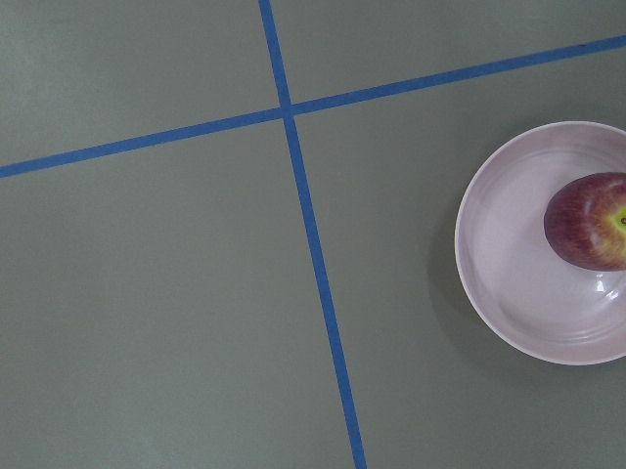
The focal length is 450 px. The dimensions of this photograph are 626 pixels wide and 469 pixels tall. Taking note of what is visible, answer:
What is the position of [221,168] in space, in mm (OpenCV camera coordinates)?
(-82, -61, 404)

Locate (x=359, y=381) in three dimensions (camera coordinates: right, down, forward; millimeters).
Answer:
(40, 126, 398)

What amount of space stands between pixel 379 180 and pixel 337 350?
0.504 feet

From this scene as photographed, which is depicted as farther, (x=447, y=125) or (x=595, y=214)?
(x=447, y=125)

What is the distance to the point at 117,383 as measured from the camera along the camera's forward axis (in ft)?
1.323

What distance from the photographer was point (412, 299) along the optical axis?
15.65 inches

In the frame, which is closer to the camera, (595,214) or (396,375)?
(595,214)

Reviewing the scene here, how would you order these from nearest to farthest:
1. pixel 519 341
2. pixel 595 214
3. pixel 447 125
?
1. pixel 595 214
2. pixel 519 341
3. pixel 447 125

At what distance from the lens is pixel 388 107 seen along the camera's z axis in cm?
40.1

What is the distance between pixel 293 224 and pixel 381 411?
0.594 feet

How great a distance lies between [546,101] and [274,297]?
294 millimetres

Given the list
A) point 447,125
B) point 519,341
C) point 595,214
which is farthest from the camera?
point 447,125

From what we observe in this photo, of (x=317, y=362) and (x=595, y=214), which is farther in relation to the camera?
(x=317, y=362)

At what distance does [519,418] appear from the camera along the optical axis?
39.3cm

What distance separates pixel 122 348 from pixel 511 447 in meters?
0.351

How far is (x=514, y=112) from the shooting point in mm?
398

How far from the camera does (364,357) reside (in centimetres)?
39.8

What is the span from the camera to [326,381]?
0.398m

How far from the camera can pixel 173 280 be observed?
403 millimetres

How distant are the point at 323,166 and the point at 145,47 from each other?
0.193 metres

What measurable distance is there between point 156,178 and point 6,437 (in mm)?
269

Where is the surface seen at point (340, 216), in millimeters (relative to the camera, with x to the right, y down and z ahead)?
(24, -18, 401)

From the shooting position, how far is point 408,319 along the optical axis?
1.303 ft
